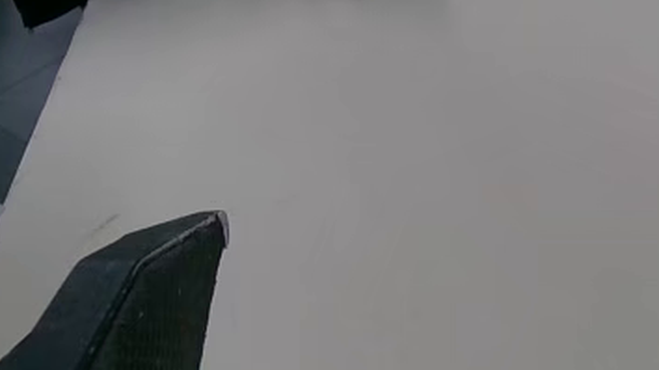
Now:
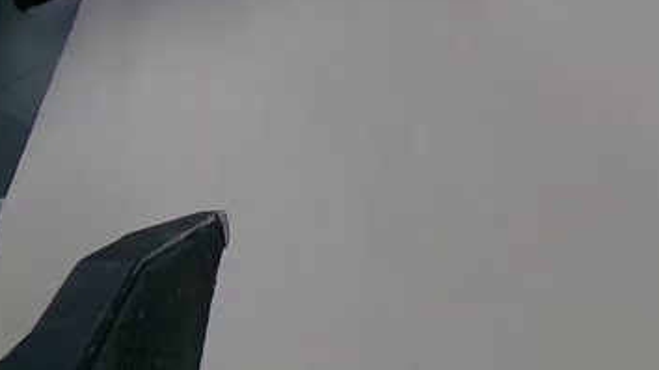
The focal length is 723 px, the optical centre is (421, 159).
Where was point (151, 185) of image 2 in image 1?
[165, 145]
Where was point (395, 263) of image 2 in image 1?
[399, 218]
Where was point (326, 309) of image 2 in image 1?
[334, 257]
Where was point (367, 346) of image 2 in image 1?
[373, 290]
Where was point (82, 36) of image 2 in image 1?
[98, 11]
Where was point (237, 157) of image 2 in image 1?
[247, 122]
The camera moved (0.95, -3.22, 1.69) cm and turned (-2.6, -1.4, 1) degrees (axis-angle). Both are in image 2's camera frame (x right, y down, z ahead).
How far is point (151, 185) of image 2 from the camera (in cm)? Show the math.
In image 1: (165, 145)
Lens distortion: small
With the camera's turn undone = (165, 145) rotated by (2.6, 1.4, -1) degrees = (184, 117)
Disparity in y = 117 - 185 = -68 px
Pixels from centre = 117 - 159 = -42 px
Depth = (focal length · move down - pixels from centre · move ahead) / disparity = (723 · (-3.22) - (-42) · 1.69) / (-68) = (-2328.06 - (-70.98)) / (-68) = -2257.08 / (-68) = 33.2 cm
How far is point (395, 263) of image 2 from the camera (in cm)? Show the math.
In image 1: (399, 218)
Lens distortion: small
With the camera's turn undone = (399, 218) rotated by (2.6, 1.4, -1) degrees = (417, 185)
Disparity in y = 185 - 263 = -78 px
Pixels from centre = 185 - 159 = 26 px
Depth = (focal length · move down - pixels from centre · move ahead) / disparity = (723 · (-3.22) - 26 · 1.69) / (-78) = (-2328.06 - 43.94) / (-78) = -2372 / (-78) = 30.4 cm
